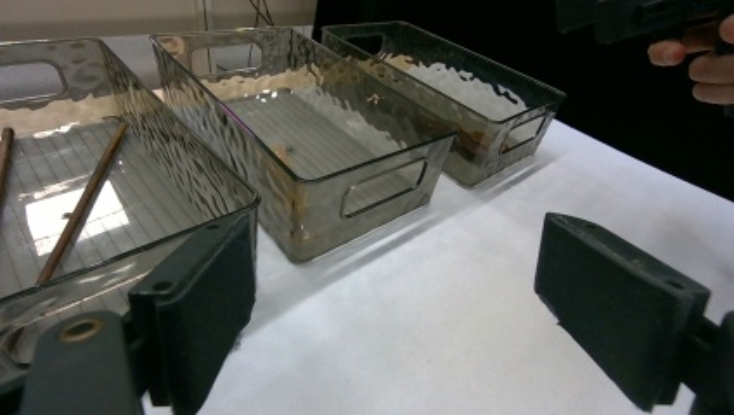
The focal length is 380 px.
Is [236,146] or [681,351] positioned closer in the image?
[681,351]

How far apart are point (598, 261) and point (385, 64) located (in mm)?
363

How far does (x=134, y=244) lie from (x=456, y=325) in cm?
22.5

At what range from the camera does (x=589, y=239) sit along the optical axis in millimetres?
79

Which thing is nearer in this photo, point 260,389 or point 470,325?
point 260,389

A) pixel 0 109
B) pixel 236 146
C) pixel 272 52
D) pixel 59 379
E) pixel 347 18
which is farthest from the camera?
pixel 347 18

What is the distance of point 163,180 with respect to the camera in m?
0.306

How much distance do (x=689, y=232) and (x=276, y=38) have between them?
495 millimetres

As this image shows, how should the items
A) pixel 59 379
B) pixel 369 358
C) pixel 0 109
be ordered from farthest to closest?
1. pixel 0 109
2. pixel 369 358
3. pixel 59 379

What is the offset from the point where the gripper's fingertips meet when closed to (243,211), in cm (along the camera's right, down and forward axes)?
(-7.4, -0.5, 8.1)

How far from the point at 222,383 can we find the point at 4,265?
0.513 feet

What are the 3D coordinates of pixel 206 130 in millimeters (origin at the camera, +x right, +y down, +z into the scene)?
(-134, -65, 314)

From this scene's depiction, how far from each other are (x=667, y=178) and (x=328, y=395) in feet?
1.653

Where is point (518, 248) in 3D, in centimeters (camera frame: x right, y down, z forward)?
(13.1, 3.5, 32.4)

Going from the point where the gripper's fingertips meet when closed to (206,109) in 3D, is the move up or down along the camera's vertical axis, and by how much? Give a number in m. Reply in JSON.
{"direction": "up", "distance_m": 0.085}

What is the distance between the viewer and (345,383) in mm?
211

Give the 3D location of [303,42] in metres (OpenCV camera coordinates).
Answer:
(-0.071, -0.186, 0.421)

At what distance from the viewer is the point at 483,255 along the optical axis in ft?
1.015

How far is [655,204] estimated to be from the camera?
0.420m

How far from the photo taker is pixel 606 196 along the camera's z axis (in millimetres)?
415

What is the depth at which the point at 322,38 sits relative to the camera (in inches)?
17.81

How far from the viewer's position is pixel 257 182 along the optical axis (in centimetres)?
26.6

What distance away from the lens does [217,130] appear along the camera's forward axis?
0.294 metres

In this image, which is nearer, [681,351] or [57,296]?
[681,351]

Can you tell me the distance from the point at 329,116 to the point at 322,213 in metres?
0.214

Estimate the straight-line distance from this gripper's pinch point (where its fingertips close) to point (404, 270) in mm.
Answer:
175

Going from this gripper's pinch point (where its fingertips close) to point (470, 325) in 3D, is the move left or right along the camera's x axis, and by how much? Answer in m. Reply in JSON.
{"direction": "right", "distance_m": 0.060}
